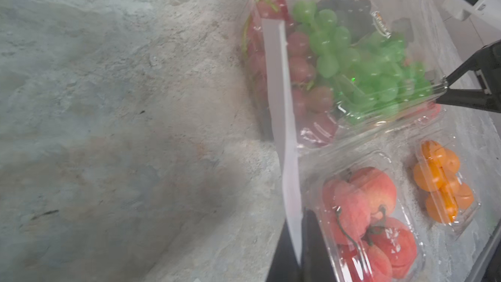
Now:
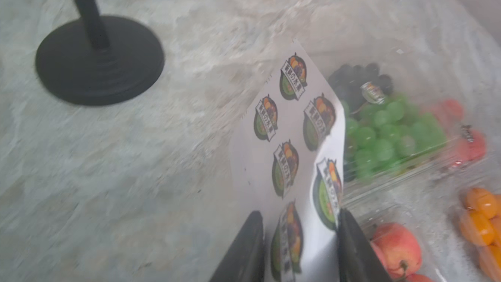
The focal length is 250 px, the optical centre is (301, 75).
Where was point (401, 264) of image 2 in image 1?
[380, 208]
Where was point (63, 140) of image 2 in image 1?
out of view
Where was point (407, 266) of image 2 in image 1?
[386, 210]
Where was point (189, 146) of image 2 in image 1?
[126, 47]
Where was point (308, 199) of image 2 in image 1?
moved
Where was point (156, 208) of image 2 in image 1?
[66, 130]
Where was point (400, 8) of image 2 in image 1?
out of view
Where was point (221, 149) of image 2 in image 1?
[175, 60]
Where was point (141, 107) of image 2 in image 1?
out of view
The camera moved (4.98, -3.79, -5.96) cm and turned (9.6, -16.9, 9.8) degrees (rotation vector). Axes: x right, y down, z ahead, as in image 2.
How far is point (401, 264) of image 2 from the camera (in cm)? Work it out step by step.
In image 1: (380, 208)
Lens distortion: small, but non-square pixels can throw off triangulation
Depth: about 20.8 cm
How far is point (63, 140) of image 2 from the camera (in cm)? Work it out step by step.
In image 1: out of view, so can't triangulate
Depth: about 22.0 cm
